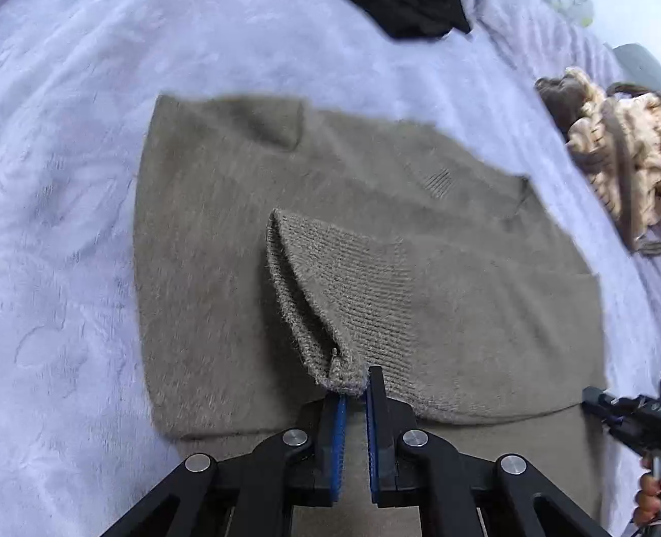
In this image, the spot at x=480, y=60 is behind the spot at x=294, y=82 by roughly 200 mm.
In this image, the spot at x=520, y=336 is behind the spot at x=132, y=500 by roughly 111 mm.
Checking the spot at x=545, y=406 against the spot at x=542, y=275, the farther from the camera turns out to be the spot at x=542, y=275.
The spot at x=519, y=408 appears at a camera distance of 180 mm.
